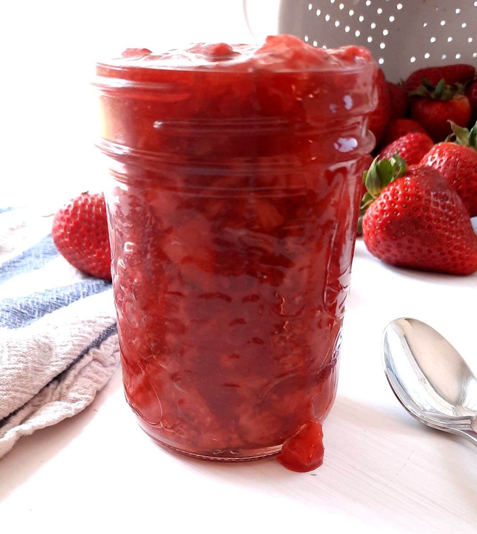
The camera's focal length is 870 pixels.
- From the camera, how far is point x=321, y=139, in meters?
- 0.187 m.
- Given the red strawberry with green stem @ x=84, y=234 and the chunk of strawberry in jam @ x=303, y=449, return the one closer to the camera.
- The chunk of strawberry in jam.
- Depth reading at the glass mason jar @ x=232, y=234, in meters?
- 0.190 m.
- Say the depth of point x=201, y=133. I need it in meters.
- 0.181 m.
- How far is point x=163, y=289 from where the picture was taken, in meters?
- 0.200 m.
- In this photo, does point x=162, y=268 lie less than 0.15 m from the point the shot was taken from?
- No.
